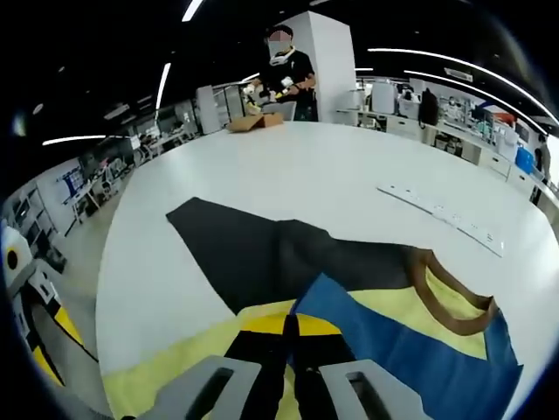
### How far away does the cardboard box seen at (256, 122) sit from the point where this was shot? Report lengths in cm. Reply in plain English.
The depth of the cardboard box seen at (256, 122) is 105.0 centimetres.

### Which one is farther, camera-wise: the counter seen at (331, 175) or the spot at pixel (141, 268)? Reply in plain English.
Of the counter seen at (331, 175) and the spot at pixel (141, 268), the camera is farther from the counter seen at (331, 175).

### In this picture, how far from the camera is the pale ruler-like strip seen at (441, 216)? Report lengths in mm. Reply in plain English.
The camera is separated from the pale ruler-like strip seen at (441, 216) by 238 millimetres.

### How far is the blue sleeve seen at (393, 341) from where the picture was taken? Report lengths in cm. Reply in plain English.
The estimated depth of the blue sleeve seen at (393, 341) from the camera is 11.6 centimetres.

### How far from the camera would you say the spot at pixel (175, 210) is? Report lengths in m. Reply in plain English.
From the lens, the spot at pixel (175, 210) is about 0.355 metres away.

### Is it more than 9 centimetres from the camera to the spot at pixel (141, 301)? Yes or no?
Yes.

